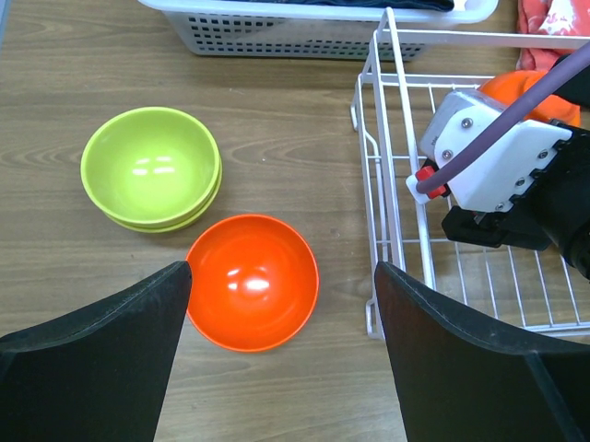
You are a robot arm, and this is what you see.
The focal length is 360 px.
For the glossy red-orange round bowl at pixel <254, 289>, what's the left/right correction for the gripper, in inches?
1.2 in left.
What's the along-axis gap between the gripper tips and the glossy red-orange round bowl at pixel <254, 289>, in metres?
~0.082 m.
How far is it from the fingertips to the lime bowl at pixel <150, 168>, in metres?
~0.235 m.
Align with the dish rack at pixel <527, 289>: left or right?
Right.
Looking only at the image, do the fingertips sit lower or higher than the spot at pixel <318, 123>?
Lower.
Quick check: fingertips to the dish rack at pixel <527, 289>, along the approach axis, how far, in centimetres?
~10.7 cm.
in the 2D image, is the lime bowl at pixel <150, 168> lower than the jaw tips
No.
